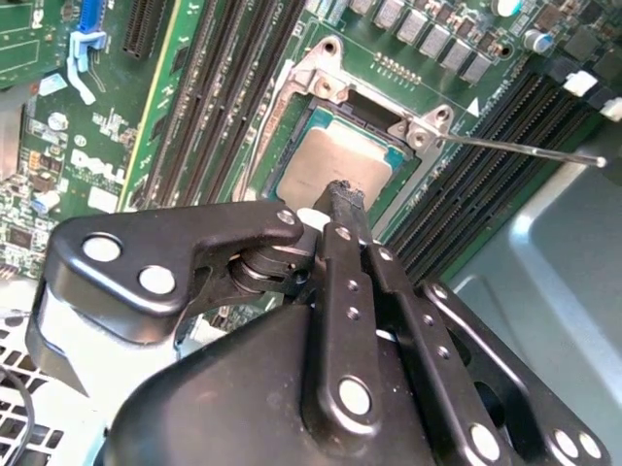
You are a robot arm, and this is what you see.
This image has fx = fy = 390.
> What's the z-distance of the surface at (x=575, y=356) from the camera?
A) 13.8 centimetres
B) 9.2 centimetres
A
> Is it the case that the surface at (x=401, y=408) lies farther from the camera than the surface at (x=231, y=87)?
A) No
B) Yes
A
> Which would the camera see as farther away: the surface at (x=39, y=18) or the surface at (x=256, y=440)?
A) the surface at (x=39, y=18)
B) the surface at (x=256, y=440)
A
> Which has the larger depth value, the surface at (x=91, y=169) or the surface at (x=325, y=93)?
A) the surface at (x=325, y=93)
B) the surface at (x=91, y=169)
B
